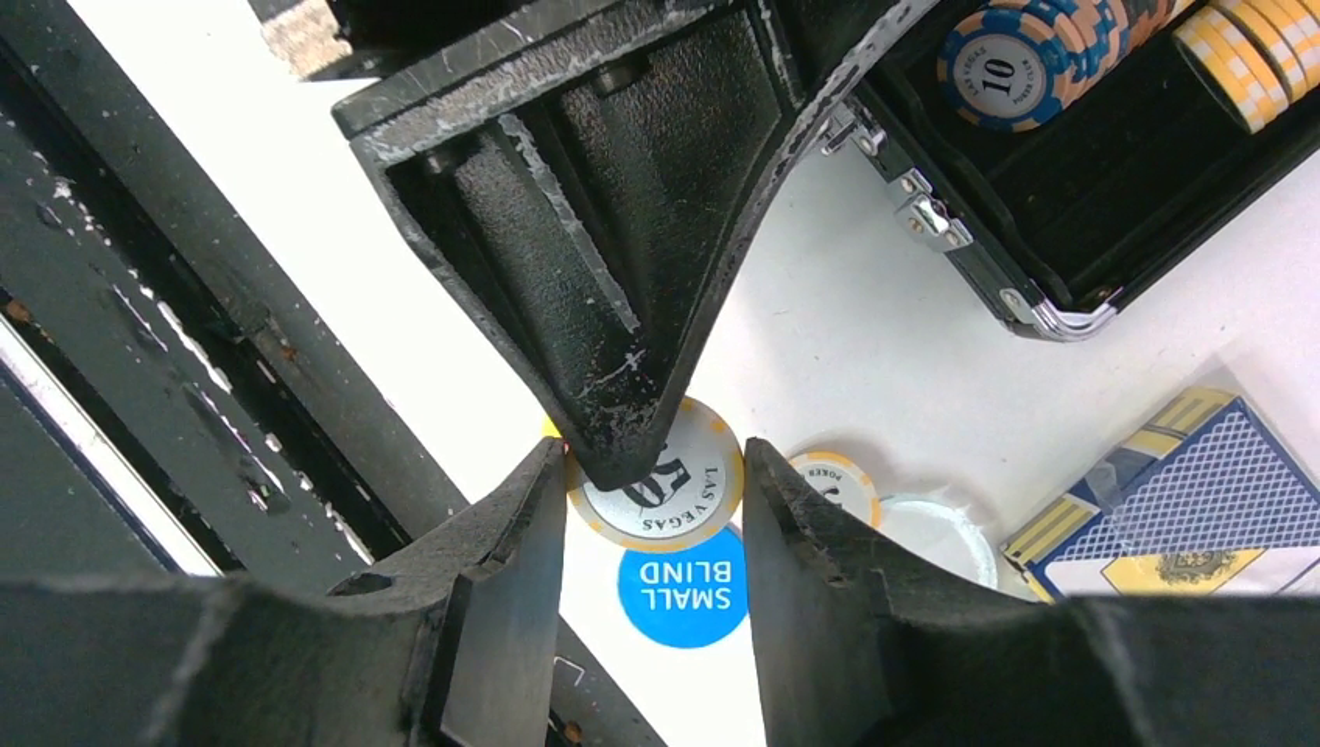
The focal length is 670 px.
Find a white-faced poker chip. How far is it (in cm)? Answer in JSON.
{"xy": [673, 475], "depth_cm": 14.5}
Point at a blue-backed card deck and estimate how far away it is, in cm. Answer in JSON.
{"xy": [1183, 498], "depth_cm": 22.3}
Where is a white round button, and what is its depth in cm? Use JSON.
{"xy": [934, 539], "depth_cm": 24.3}
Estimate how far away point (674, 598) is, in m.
0.243
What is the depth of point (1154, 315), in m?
0.237
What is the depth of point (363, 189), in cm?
23.3
